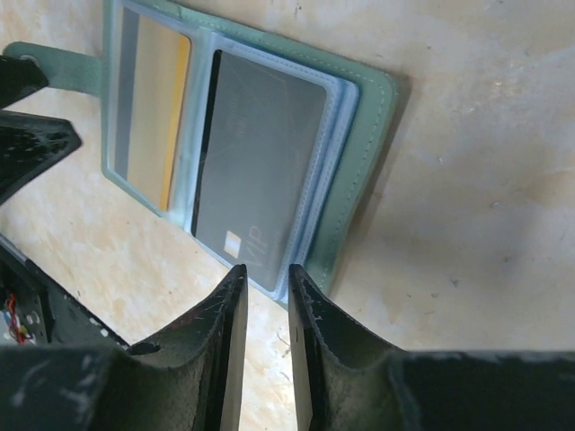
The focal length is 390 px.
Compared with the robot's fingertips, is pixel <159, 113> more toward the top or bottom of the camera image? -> top
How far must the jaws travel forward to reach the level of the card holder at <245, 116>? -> 4.5 cm
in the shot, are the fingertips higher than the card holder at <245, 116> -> no
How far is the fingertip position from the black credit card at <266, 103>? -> 6.3 cm
